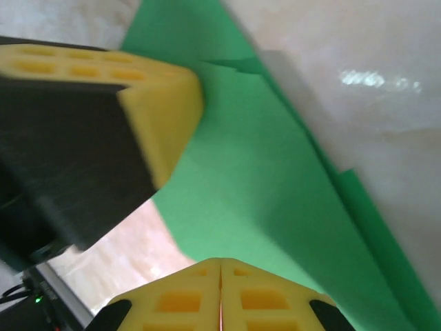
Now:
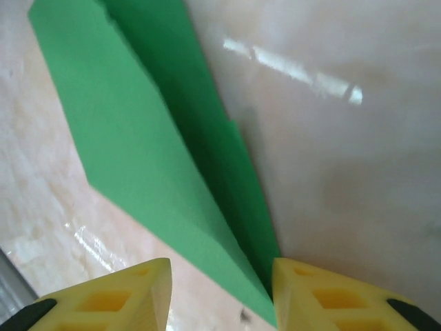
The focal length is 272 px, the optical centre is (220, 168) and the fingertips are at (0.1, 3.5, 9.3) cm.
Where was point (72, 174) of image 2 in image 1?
[153, 250]
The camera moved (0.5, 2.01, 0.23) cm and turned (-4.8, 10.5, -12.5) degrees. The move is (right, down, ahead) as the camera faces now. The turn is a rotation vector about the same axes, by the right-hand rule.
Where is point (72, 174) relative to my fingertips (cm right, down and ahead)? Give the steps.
In image 1: (153, 250)
Lens distortion: small
Corrected for the turn = (153, 250) rotated by (4.8, -10.5, 12.5) degrees = (84, 208)
Shift in y = 208 - 174 = 34 px
Pixels from centre = 208 - 168 = 40 px
Depth = (focal length × move down - pixels from centre × move ahead) / shift = (272 × 2.01 - 40 × 0.23) / 34 = (546.72 - 9.2) / 34 = 537.52 / 34 = 15.8 cm
Right of the camera = (x - centre x) × depth / focal length = (72 - 220) × 15.8 / 272 = -8.6 cm
Down from the camera = (y - centre y) × depth / focal length = (174 - 168) × 15.8 / 272 = 0.3 cm
From the fingertips = (right, down, depth) - fingertips = (-8.6, 0.3, 15.8) - (0.1, 3.5, 9.3) = (-8.7, -3.2, 6.5) cm
Between the fingers? no
